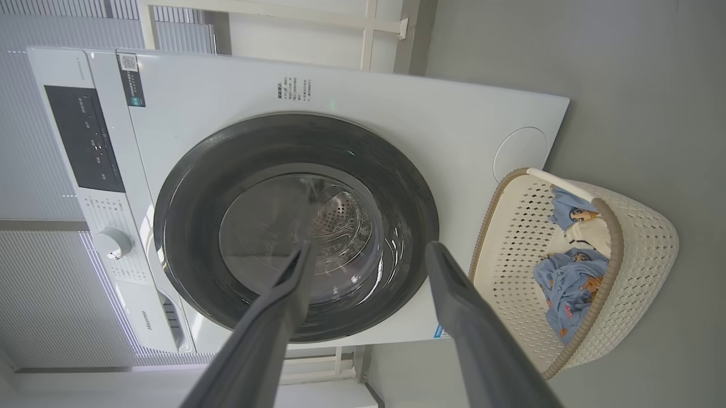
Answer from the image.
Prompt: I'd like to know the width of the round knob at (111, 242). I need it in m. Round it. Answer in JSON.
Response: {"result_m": 0.05}

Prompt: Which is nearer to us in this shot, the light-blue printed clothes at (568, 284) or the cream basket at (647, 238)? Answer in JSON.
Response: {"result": "cream basket"}

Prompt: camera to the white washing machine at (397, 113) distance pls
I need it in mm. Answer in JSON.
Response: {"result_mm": 417}

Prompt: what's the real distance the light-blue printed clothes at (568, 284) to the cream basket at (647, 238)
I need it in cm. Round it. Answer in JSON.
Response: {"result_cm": 12}

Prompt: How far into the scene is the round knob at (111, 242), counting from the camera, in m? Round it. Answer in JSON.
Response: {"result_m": 0.43}

